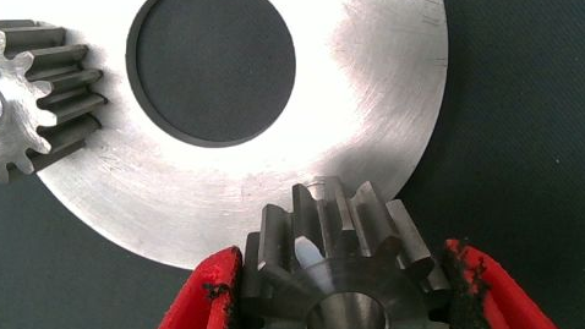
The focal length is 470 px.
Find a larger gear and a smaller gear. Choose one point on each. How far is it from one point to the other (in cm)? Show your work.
Larger gear: at (344, 283), depth ≈ 8.4 cm
Smaller gear: at (5, 102), depth ≈ 11.6 cm
Offset in the image plane ≈ 8.9 cm
Depth offset = 11.6 - 8.4 = 3.2 cm
Distance = √(offset in the image plane² + depth offset²) = √(8.9² + 3.2²) = 9.5 cm
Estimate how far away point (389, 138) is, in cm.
14.1
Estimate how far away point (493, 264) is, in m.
0.082
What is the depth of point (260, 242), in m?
0.093
